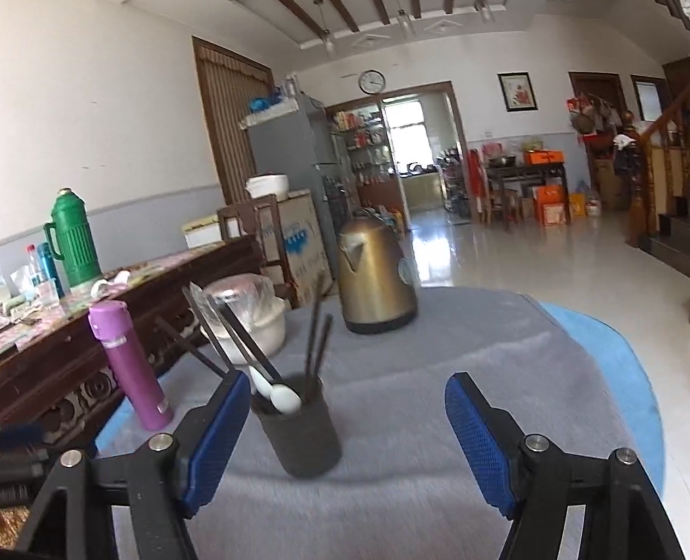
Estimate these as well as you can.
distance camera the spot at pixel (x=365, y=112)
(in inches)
About 161.8 inches

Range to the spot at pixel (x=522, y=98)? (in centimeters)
About 347.0 centimeters

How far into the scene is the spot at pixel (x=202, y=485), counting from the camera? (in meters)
About 0.069 meters

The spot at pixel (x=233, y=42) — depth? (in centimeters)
About 261.7 centimeters

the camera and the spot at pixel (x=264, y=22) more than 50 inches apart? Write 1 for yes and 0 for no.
1

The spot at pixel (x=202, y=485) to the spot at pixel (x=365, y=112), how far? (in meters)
About 4.660 meters

